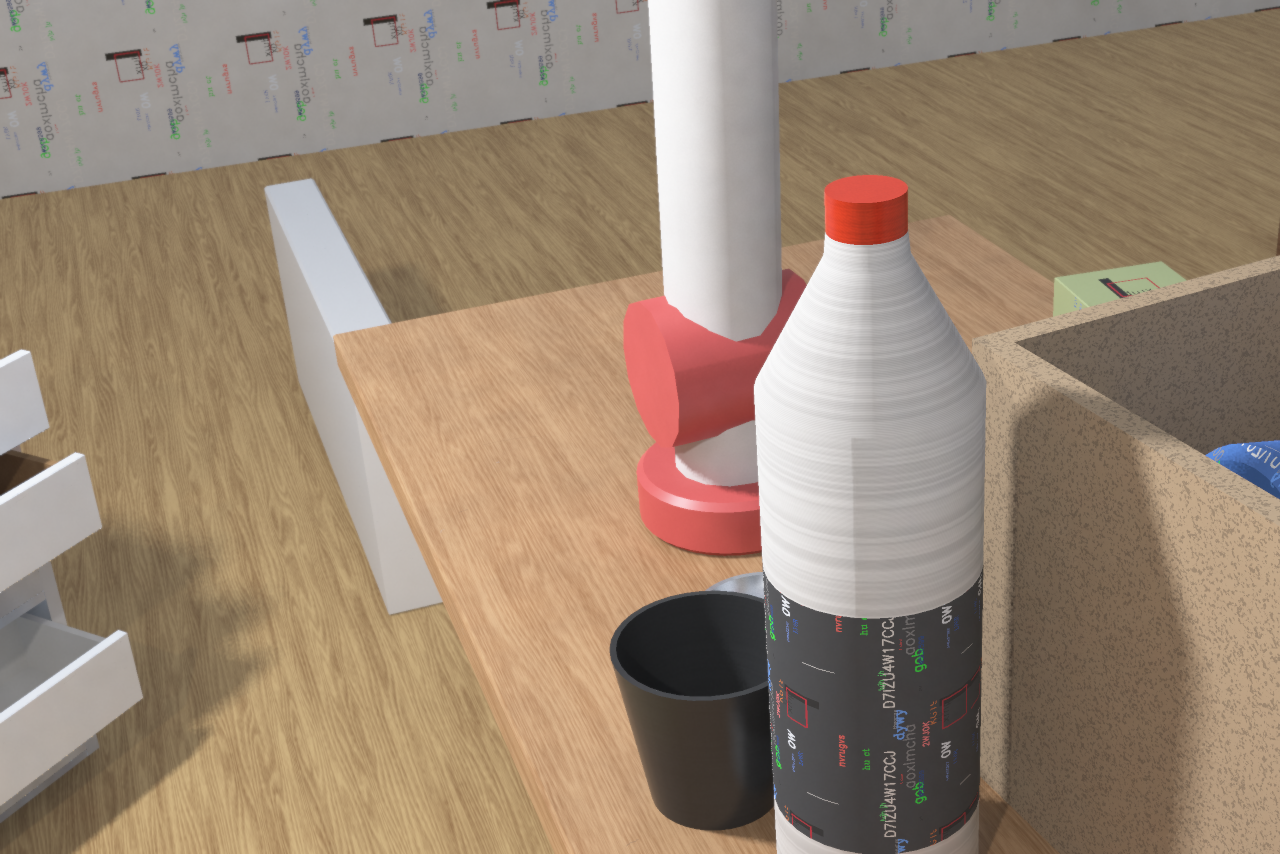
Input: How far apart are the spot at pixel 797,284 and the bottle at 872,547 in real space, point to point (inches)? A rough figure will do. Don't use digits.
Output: fourteen inches
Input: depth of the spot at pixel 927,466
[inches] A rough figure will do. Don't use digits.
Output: twenty-five inches
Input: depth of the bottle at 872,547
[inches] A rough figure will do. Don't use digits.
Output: twenty-six inches
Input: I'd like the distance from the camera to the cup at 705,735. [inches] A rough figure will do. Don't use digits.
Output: thirty inches
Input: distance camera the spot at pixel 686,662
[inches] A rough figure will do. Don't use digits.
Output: thirty-three inches
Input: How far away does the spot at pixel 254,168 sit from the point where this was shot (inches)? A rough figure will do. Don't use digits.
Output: one hundred forty-six inches
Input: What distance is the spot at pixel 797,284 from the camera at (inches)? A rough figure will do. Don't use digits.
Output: thirty-nine inches
